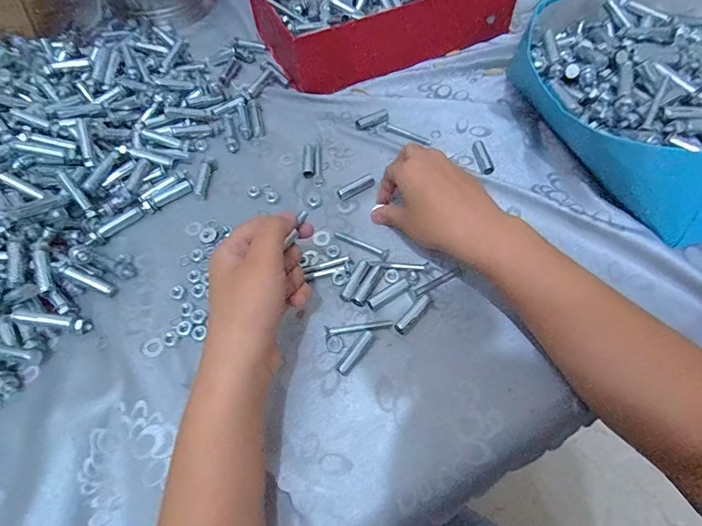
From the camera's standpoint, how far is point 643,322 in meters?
0.27

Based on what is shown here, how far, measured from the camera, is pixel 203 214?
39.6cm

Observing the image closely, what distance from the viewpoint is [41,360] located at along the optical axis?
1.057 feet

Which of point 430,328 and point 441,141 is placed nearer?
point 430,328

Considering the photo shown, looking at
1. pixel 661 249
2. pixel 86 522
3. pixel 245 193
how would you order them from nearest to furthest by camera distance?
pixel 86 522 < pixel 661 249 < pixel 245 193

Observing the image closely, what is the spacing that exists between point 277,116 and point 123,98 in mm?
176

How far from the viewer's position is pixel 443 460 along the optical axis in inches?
10.97

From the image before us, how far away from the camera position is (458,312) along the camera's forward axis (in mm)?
335

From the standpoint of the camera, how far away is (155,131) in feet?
1.43

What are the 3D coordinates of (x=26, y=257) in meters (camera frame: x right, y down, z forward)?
(-0.279, -0.005, 0.342)

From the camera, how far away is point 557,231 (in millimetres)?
370

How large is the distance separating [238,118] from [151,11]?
252mm

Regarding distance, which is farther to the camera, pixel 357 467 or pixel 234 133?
pixel 234 133

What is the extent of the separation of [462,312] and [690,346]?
0.500 feet

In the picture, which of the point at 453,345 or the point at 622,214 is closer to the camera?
the point at 453,345

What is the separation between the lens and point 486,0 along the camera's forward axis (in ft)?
1.59

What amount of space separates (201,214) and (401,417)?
0.877ft

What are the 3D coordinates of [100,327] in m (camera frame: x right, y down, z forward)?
(-0.212, 0.054, 0.337)

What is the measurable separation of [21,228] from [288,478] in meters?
0.31

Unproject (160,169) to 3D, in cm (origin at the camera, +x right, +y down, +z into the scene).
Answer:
(-20.1, -9.9, 42.0)

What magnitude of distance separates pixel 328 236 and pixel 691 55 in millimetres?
373

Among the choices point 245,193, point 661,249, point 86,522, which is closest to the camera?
point 86,522

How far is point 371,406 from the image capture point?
29.8cm
